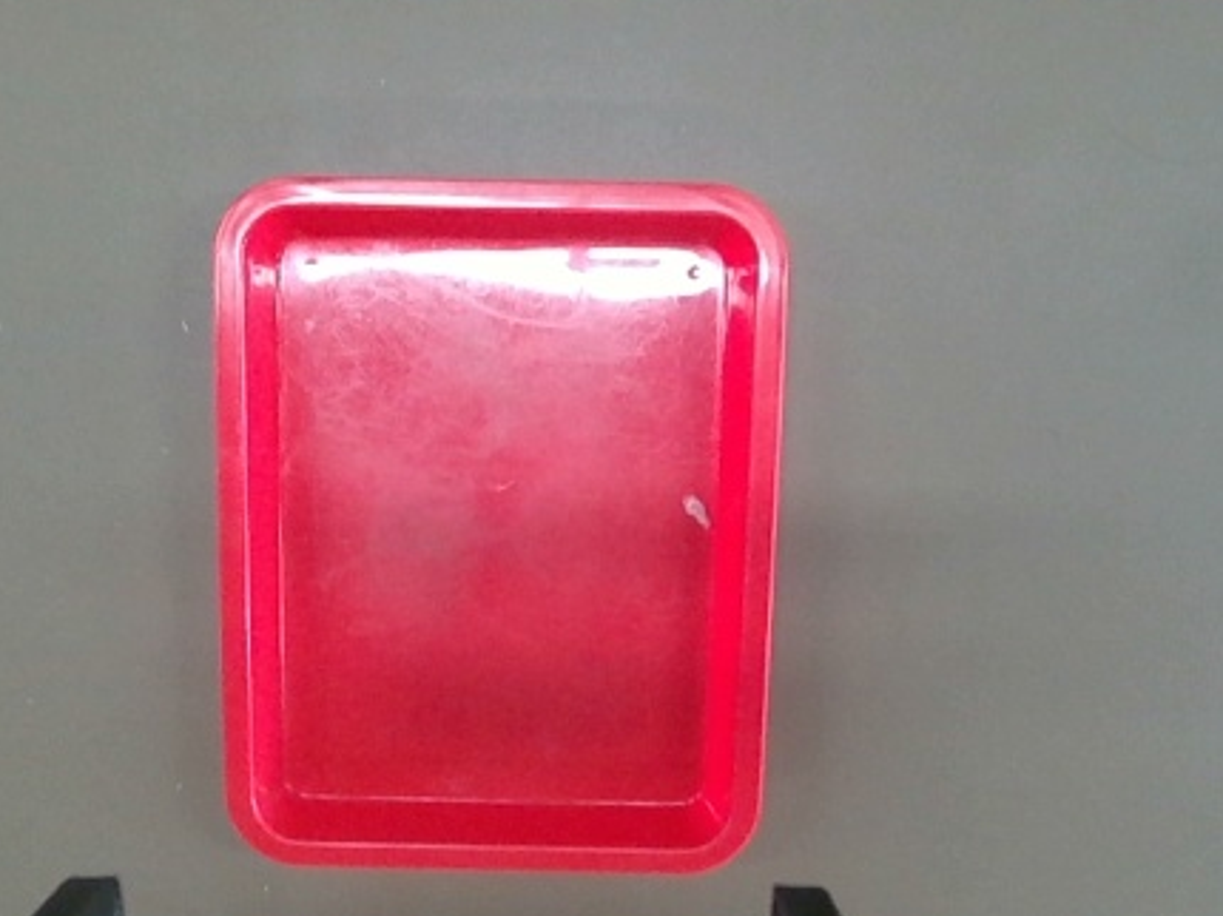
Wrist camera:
the tray seen at column 501, row 391 width, estimated: 26.4 cm
